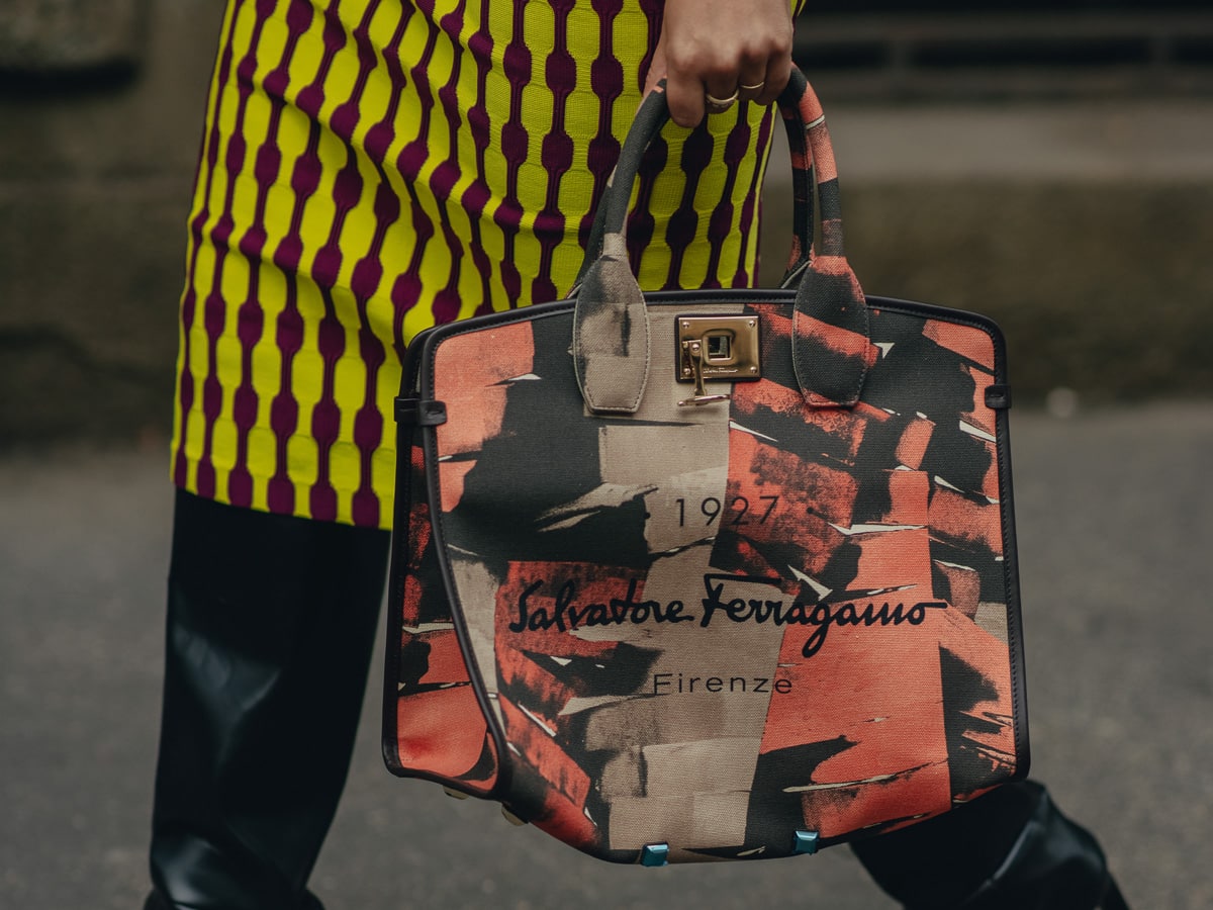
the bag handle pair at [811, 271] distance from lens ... 4.3 feet
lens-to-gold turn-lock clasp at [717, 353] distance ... 4.2 feet
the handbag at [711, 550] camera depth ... 4.3 feet
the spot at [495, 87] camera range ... 4.4 feet
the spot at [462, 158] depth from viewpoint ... 4.5 feet
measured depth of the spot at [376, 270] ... 4.7 feet
